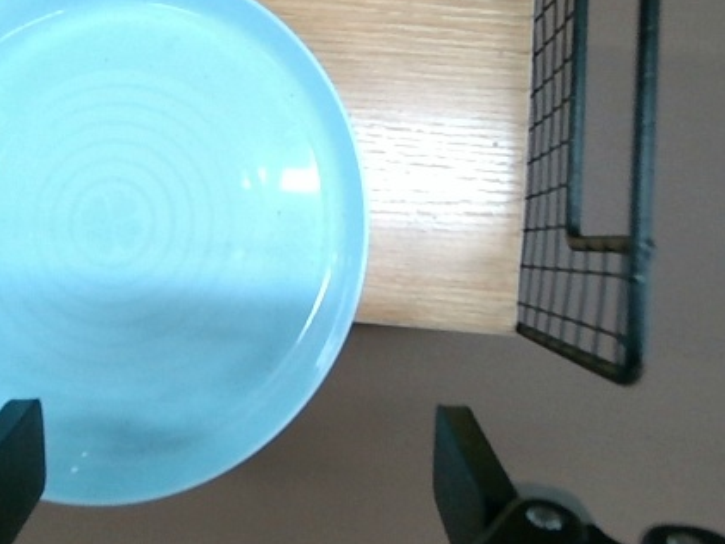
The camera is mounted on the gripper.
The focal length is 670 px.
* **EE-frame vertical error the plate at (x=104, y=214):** 0.037m up
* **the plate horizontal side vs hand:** Left
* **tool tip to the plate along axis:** 0.084m
